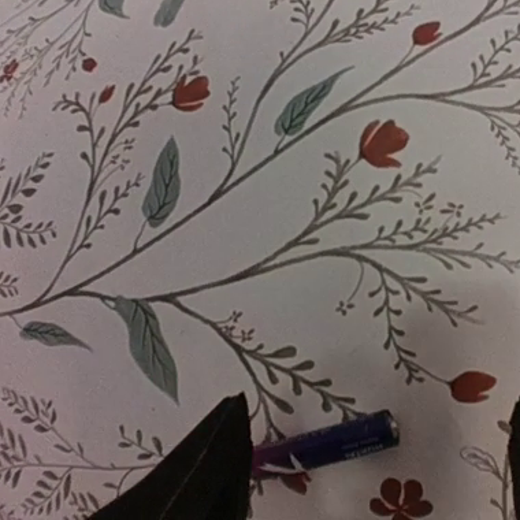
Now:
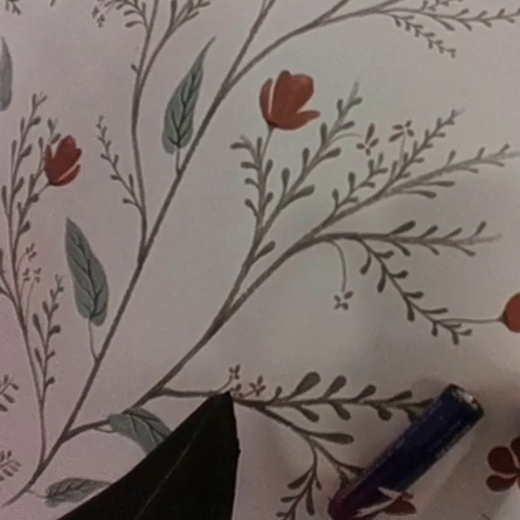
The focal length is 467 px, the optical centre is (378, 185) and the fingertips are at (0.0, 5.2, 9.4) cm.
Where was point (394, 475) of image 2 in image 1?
[309, 450]
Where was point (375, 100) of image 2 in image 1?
[446, 177]
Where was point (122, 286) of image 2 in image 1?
[187, 209]
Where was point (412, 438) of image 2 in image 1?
[336, 432]
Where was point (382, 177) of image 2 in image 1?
[421, 235]
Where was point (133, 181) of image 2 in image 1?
[238, 138]
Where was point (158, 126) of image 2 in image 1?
[278, 109]
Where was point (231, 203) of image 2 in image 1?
[303, 195]
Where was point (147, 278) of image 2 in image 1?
[209, 214]
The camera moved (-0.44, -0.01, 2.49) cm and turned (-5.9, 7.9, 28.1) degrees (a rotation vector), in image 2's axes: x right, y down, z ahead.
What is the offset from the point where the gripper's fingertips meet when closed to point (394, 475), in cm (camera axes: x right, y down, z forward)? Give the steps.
Same point in image 1: (309, 450)
Lens distortion: large, but it has little effect on this depth
With the camera's turn undone = (309, 450) rotated by (5.9, -7.9, -28.1) degrees = (368, 410)
Parallax in y = 410 − 475 = -65 px
Pixels from centre = 410 − 185 = 225 px
Depth = (focal length × move down − pixels from centre × move ahead) / parallax = (467 × (-0.01) − 225 × 2.49) / (-65) = (-4.67 − 560.25) / (-65) = -564.92 / (-65) = 8.7 cm
Right of the camera ≈ 0.3 cm
Down from the camera ≈ 6.2 cm
Offset = (right, down, depth) − fingertips = (0.3, 6.2, 8.7) − (0.0, 5.2, 9.4) = (0.3, 1.0, -0.7) cm
Between the fingers? yes
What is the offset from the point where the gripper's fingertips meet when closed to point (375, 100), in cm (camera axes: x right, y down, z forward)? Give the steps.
Same point in image 1: (446, 177)
Lens distortion: small
With the camera's turn undone = (446, 177) rotated by (5.9, -7.9, -28.1) degrees = (361, 115)
Parallax in y = 115 − 100 = 15 px
Pixels from centre = 115 − 185 = -70 px
Depth = (focal length × move down − pixels from centre × move ahead) / parallax = (467 × (-0.01) − (-70) × 2.49) / 15 = (-4.67 − (-174.3)) / 15 = 169.63 / 15 = 11.3 cm
Right of the camera = (x − centre x) × depth / focal length = (375 − 378) × 11.3 / 467 = -0.1 cm
Down from the camera = (y − centre y) × depth / focal length = (100 − 185) × 11.3 / 467 = -2.1 cm
Offset = (right, down, depth) − fingertips = (-0.1, -2.1, 11.3) − (0.0, 5.2, 9.4) = (-0.1, -7.3, 1.9) cm
Between the fingers? no
